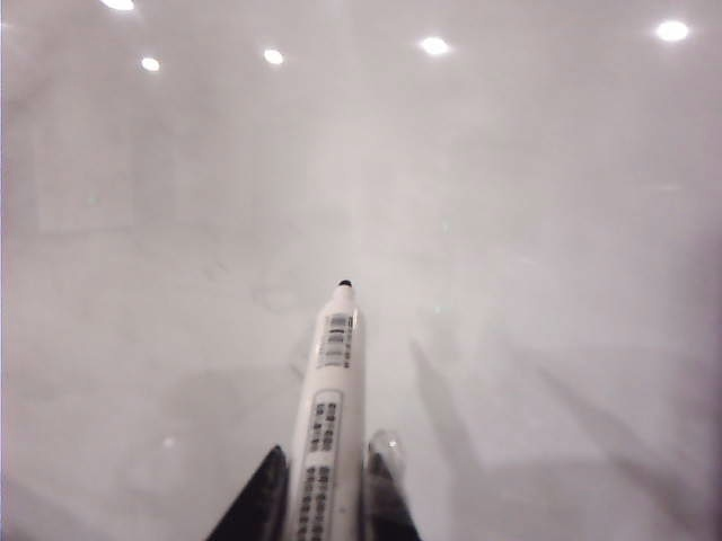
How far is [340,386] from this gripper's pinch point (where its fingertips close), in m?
0.016

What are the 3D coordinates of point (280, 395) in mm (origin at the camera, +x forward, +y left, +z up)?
(291, 49, -72)

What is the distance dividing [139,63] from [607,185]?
27.8cm

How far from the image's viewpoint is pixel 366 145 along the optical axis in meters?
0.251

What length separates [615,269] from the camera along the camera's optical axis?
20.5cm

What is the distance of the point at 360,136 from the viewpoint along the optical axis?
0.827ft

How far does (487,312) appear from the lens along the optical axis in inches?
9.09

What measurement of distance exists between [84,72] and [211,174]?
5.15 inches

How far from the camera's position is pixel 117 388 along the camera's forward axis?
0.358 meters

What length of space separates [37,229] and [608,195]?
1.259 feet

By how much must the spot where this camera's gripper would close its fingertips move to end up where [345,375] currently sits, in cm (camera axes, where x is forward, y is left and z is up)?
(0.9, -0.4, 1.5)

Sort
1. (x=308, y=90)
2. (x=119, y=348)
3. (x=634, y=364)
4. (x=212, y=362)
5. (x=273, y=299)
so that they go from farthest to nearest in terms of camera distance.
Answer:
(x=119, y=348) > (x=212, y=362) > (x=273, y=299) > (x=308, y=90) > (x=634, y=364)

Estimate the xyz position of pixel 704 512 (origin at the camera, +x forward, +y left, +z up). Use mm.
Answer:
(199, -131, -95)

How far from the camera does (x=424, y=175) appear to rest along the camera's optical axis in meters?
0.239

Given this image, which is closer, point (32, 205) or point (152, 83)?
point (152, 83)

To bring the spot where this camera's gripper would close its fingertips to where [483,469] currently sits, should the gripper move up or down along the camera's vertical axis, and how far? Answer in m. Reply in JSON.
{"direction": "down", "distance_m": 0.056}

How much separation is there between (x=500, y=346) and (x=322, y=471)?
0.157 metres

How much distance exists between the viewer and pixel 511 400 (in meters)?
0.230

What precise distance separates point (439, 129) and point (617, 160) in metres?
0.076

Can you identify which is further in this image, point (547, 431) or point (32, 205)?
point (32, 205)

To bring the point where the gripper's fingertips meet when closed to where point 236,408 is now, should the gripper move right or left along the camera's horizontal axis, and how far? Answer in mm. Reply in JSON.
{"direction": "left", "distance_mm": 70}

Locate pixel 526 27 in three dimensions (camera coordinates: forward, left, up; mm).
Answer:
(212, -65, 99)

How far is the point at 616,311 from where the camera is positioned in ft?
0.678

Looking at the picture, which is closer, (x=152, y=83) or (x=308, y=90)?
(x=308, y=90)

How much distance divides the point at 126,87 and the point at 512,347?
0.280 m

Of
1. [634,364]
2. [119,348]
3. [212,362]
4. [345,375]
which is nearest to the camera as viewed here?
[345,375]

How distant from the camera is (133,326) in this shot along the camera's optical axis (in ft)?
1.129
